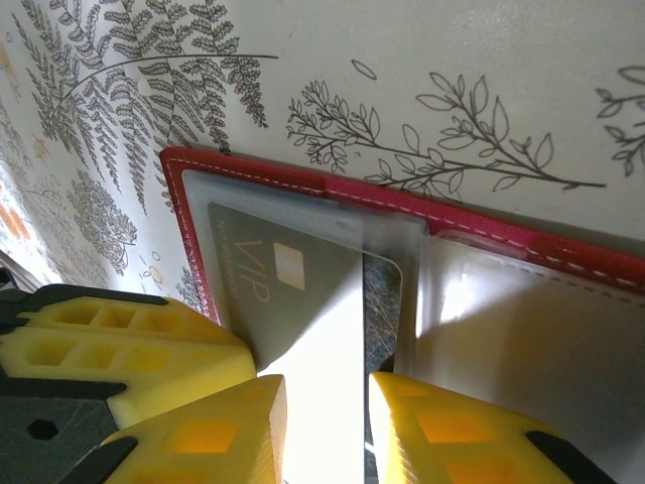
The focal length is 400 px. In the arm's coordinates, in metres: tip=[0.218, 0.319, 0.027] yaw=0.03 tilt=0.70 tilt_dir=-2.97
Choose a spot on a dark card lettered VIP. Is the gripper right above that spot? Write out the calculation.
Dark card lettered VIP: pixel (252, 272)
Spot straight below the gripper: (350, 370)
Offset right in the image ≈ -0.033 m
Offset up in the image ≈ 0.016 m
Image right, in the arm's axes = (cos(yaw), sin(yaw)) = (cos(0.03), sin(0.03)) = (1.000, 0.030)
Image up, in the arm's axes = (-sin(yaw), cos(yaw)) = (-0.030, 1.000)
Move = offset right × image right + offset up × image up = -0.033 × (1.000, 0.030) + 0.016 × (-0.030, 1.000) = (-0.033, 0.015) m
Goal = tip + move = (0.218, 0.319) + (-0.033, 0.015) = (0.185, 0.334) m
Length of the move = √((-0.033)² + 0.015²) = 0.036 m
Lined up (within 0.02 m)? 0.036 ≥ 0.02, so no
